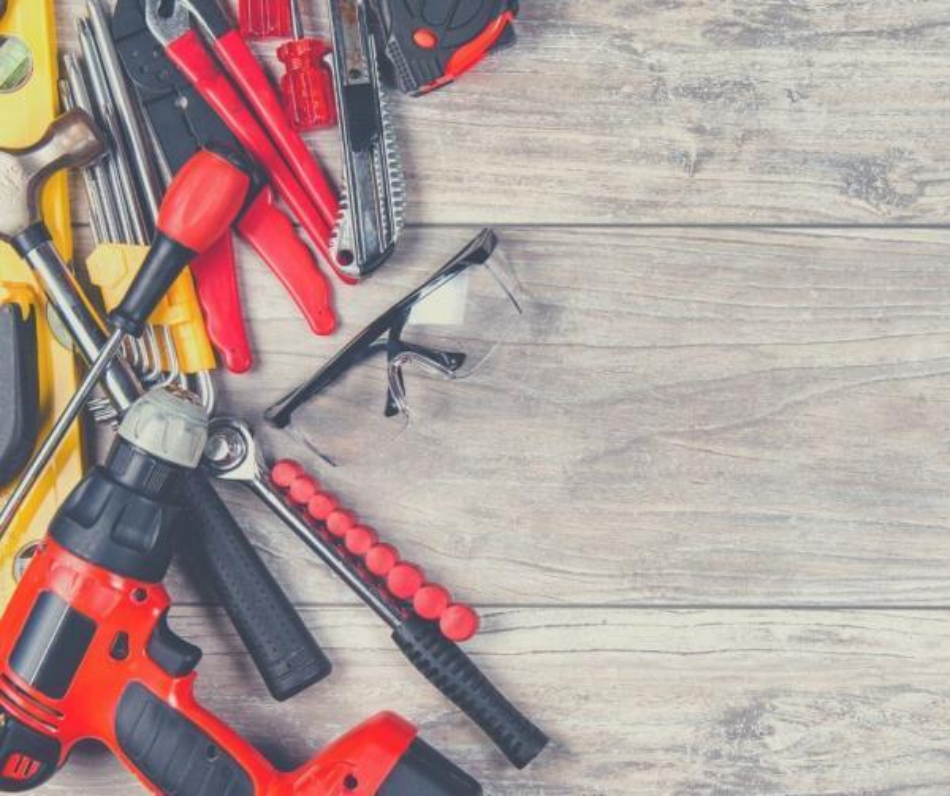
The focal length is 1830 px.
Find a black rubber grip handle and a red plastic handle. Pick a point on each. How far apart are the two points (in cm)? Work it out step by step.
Black rubber grip handle: at (250, 594), depth ≈ 98.5 cm
Red plastic handle: at (247, 132), depth ≈ 98.2 cm
Offset across the image ≈ 24.9 cm
Depth offset = 98.5 - 98.2 = 0.3 cm
Straight-line distance = √(offset across the image² + depth offset²) = √(24.9² + 0.3²) = 24.9 cm
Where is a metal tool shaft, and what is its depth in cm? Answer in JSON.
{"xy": [81, 322], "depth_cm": 96.8}
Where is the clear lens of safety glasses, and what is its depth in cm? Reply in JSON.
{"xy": [407, 356], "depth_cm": 100.7}
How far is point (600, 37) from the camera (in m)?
1.009
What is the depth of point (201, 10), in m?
0.975
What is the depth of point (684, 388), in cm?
102.1
